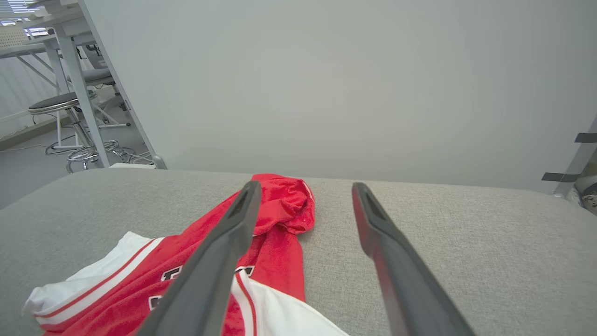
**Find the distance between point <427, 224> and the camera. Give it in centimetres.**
Approx. 29.2 cm

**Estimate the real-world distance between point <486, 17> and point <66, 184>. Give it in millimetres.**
Approx. 897 mm

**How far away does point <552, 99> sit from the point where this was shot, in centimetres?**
Approx. 39.3 cm

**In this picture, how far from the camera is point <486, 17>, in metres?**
Approx. 0.365 m

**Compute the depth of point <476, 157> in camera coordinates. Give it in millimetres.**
Approx. 491 mm

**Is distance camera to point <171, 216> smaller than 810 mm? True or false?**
True

